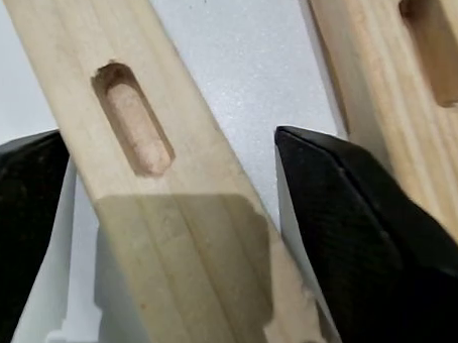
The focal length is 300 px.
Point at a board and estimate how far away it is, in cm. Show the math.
Position in the image: (218, 292)
Opposite edges: (66, 143), (196, 87)
Apparent size = √((196 - 66)² + (143 - 87)²) = 142 px
True size ≈ 4.0 cm
Distance = focal length × true size / apparent size = 300 × 4.0 / 142 = 8.5 cm
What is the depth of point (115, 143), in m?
0.085
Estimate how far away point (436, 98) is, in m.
0.088
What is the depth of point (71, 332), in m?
0.097
